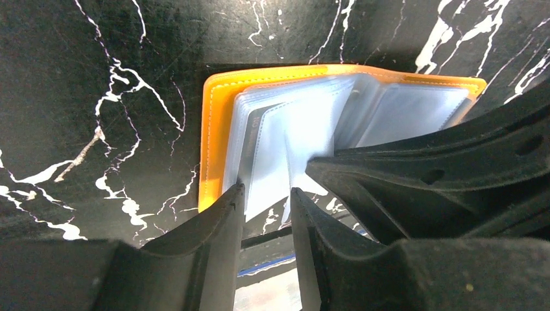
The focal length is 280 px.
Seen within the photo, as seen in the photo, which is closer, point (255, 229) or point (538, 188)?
point (538, 188)

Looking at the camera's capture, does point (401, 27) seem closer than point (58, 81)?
No

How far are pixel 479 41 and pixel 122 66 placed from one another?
186 mm

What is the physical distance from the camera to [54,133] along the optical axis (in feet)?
0.340

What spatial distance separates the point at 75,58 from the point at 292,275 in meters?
0.395

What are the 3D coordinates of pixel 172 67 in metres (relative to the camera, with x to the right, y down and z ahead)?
(-0.035, -0.033, 0.102)

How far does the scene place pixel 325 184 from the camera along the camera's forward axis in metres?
0.173

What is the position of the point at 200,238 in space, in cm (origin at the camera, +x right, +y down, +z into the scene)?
(-2.0, 2.3, 8.0)

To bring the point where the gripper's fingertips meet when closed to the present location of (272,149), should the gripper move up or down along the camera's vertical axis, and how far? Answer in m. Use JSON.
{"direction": "up", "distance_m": 0.022}

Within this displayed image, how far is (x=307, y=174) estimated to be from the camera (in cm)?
18.2

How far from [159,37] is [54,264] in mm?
81

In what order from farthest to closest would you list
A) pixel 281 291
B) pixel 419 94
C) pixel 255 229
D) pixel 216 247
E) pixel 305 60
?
pixel 281 291, pixel 255 229, pixel 419 94, pixel 305 60, pixel 216 247

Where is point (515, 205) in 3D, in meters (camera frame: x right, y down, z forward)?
(0.080, 0.015, 0.090)

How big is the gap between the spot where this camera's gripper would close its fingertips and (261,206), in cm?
4.9

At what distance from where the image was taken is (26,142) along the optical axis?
102 mm

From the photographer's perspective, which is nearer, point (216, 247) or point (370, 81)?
point (216, 247)

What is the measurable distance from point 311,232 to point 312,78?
0.238ft

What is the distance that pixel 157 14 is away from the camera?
87mm

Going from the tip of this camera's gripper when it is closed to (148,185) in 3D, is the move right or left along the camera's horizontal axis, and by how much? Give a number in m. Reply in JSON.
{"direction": "left", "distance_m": 0.061}

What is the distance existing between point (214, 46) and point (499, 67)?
200mm

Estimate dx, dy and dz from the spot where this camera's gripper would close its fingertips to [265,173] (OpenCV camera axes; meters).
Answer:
(0.000, -0.009, 0.013)

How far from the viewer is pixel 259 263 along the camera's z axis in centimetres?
32.0

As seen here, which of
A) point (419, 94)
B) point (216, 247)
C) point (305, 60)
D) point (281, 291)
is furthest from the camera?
point (281, 291)

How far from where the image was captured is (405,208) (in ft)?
0.456

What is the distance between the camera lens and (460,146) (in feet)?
0.374

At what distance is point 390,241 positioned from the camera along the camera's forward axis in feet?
0.506

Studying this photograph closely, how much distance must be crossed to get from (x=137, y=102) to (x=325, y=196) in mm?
178
